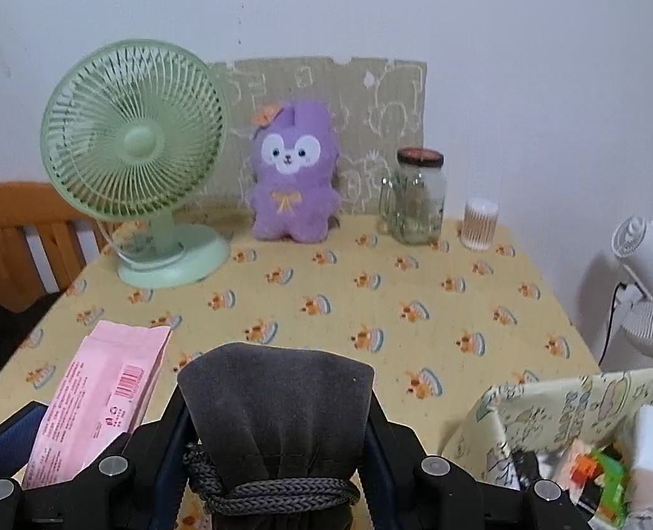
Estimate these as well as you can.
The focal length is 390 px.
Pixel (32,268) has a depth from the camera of seventy-four centimetres.
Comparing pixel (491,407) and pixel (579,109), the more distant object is pixel (579,109).
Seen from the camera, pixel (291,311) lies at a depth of forty-six centimetres.
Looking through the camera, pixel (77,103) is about thirty-two centimetres away.
